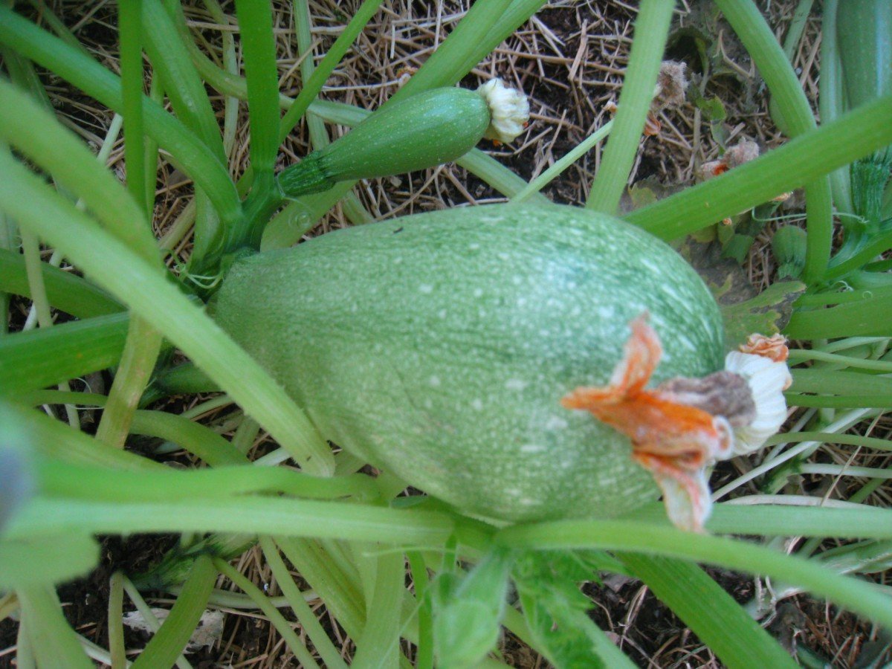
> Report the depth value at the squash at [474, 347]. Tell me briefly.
Roughly 44.1 centimetres from the viewpoint.
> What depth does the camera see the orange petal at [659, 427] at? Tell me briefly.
Roughly 40.3 centimetres from the viewpoint.
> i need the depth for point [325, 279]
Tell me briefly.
49.0 centimetres from the camera.
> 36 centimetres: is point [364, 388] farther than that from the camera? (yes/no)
Yes
